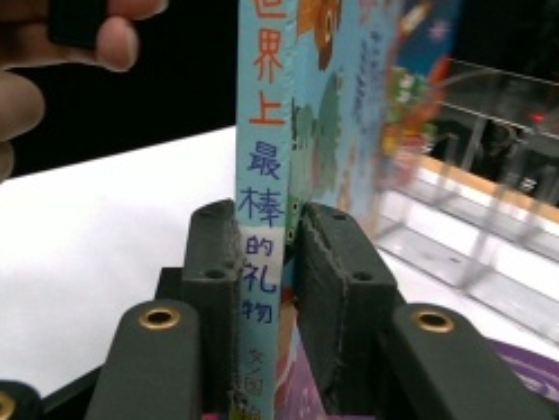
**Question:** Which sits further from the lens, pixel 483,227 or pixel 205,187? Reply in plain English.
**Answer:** In terms of distance to the camera, between pixel 205,187 and pixel 483,227 the larger belongs to pixel 205,187.

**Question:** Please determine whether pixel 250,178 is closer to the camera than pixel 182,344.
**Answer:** Nope

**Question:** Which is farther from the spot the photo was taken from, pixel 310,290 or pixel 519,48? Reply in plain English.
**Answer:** Comparing pixel 519,48 and pixel 310,290, the more distant object is pixel 519,48.

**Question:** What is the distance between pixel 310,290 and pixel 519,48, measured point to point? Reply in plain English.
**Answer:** Measured in 3D, the distance from pixel 310,290 to pixel 519,48 is 201 cm.

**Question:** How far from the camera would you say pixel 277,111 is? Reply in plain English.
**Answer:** The scene depth at pixel 277,111 is 9 cm.

